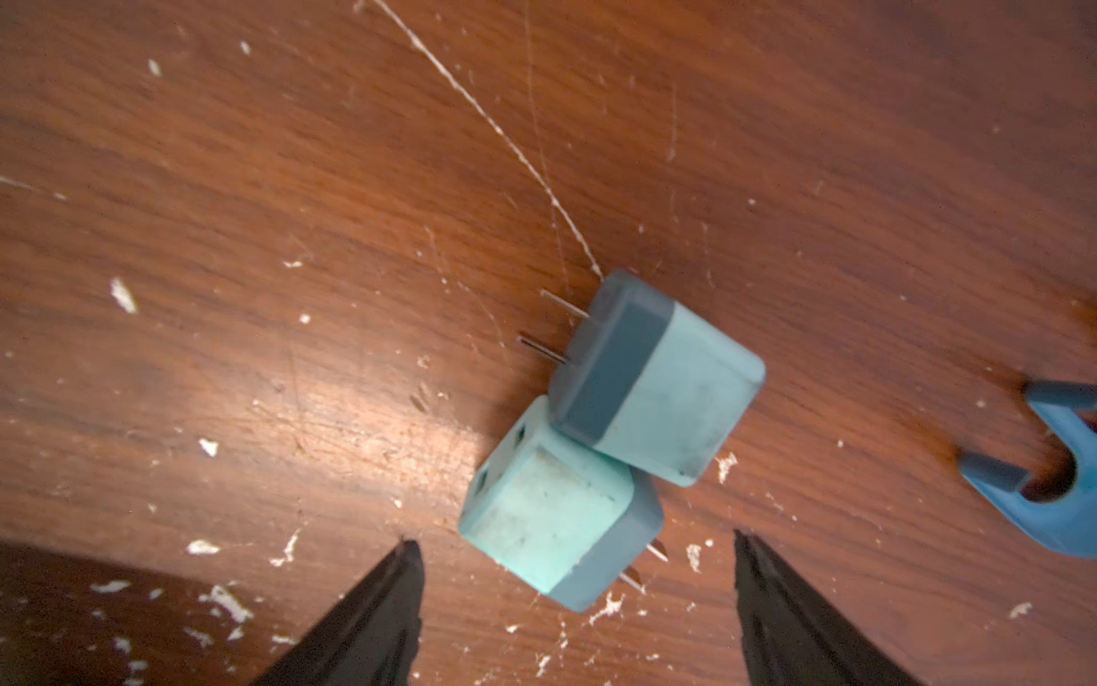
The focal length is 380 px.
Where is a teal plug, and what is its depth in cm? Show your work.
Pixel: (653, 387)
Edge pixels: (588, 446), (674, 300)
Span in pixels = sqrt((674 - 588)^2 + (446 - 300)^2) = 169 px
Actual span: about 4.0 cm
Depth = focal length * actual span / span in pixels = 380 * 4.0 / 169 = 9.0 cm
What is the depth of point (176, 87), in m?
0.094
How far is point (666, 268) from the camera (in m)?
0.117
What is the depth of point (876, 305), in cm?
12.6
